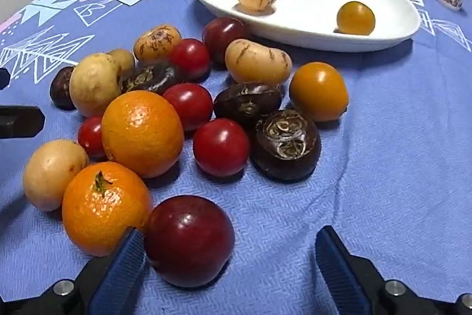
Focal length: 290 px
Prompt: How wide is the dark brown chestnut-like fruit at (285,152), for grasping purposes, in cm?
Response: Something like 3.6 cm.

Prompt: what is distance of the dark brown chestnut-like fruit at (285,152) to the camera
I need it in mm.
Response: Close to 146 mm.

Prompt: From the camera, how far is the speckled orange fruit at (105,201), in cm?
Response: I'd estimate 11.3 cm.

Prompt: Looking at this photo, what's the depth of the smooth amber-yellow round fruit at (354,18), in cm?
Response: The depth is 21.4 cm.

